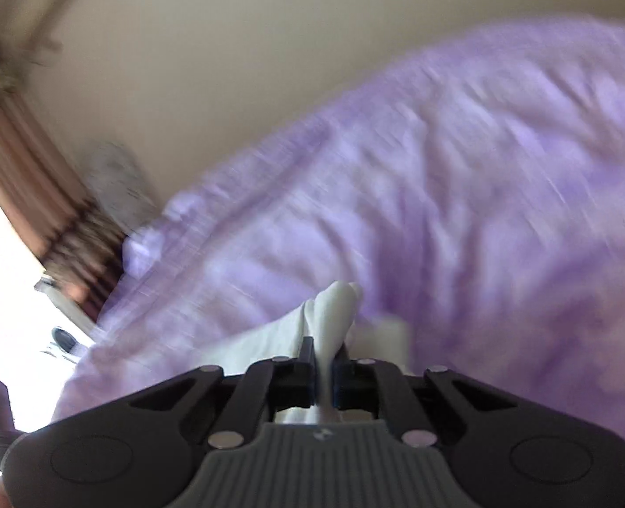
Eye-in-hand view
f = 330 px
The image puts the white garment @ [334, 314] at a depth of 5 inches.
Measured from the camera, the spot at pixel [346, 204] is 17 inches away.
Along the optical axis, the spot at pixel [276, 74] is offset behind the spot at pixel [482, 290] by 50 inches.
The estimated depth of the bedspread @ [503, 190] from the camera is 11 inches.
